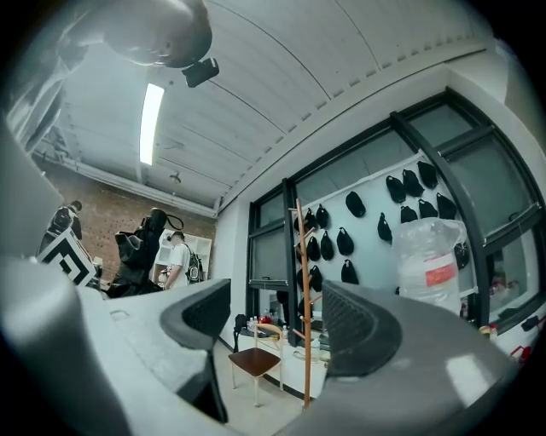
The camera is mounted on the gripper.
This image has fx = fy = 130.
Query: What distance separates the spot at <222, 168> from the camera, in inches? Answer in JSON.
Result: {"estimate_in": 82.3}
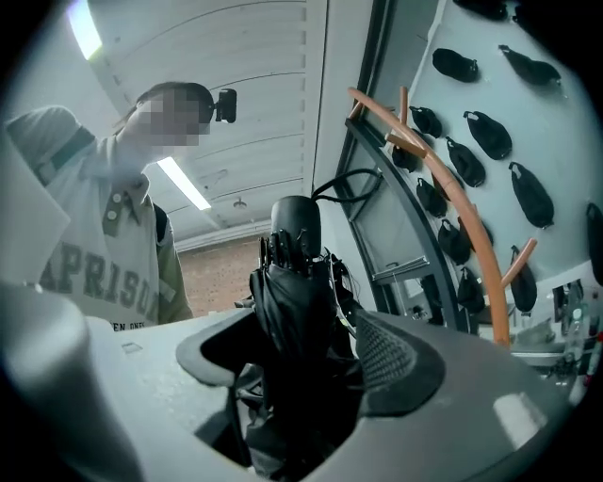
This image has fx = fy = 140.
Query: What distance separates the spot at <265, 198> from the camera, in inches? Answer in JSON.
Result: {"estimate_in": 99.5}
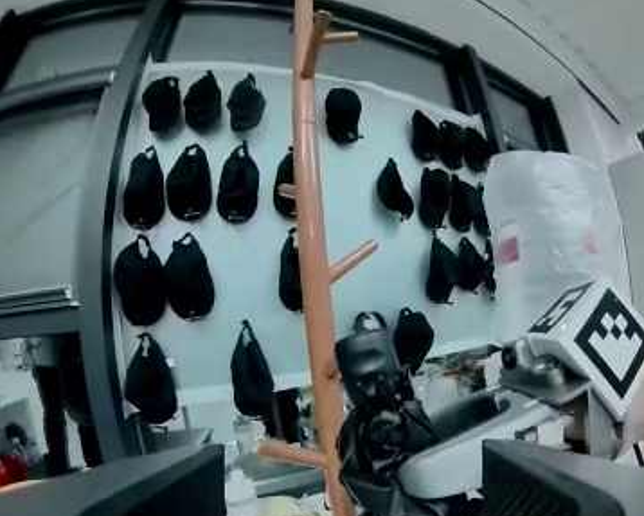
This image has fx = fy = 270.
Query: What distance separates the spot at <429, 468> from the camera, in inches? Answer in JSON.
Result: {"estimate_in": 4.3}
